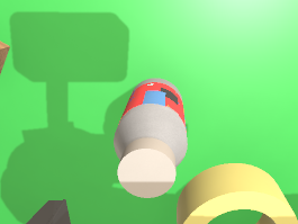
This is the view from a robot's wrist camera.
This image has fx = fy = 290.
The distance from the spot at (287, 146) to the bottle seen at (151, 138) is 17 cm.
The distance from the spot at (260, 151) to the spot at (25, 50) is 22 cm.
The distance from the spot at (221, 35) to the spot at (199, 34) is 2 cm.
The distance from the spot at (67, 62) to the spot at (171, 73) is 8 cm.
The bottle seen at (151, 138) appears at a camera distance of 15 cm.
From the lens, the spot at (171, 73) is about 25 cm away.
